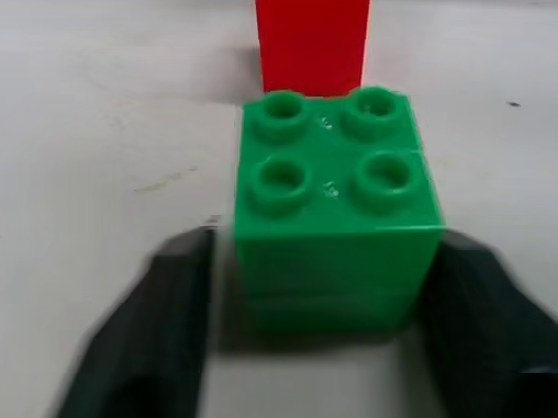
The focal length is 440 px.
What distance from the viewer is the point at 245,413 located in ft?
0.264

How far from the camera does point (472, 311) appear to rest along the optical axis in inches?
2.76

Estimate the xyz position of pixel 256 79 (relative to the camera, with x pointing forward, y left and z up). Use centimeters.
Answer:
(15.1, 0.8, 4.5)

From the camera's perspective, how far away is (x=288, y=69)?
0.133 m

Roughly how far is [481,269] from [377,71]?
94 millimetres

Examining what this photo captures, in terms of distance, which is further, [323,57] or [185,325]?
[323,57]

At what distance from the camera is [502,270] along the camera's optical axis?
0.075 metres

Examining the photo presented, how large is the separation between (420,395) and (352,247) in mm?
34

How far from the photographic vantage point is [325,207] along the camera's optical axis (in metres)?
0.073

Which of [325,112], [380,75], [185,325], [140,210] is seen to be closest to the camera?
[185,325]

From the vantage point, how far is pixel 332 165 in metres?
0.080

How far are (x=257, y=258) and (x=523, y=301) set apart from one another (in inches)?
1.71

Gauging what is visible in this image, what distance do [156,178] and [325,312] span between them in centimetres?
6.7

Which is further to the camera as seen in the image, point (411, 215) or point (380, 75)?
point (380, 75)

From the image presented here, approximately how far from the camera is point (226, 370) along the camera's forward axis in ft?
0.281

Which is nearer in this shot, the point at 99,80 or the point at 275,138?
the point at 275,138

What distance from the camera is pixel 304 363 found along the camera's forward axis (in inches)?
3.42

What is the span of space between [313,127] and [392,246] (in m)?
0.030

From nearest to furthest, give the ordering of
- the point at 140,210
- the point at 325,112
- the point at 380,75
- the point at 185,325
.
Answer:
1. the point at 185,325
2. the point at 325,112
3. the point at 140,210
4. the point at 380,75

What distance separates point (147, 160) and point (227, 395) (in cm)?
7.5

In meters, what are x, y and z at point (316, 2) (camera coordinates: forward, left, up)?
(0.118, -0.010, 0.056)

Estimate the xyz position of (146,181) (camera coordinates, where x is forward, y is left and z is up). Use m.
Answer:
(0.124, 0.038, 0.008)

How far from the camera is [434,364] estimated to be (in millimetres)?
81
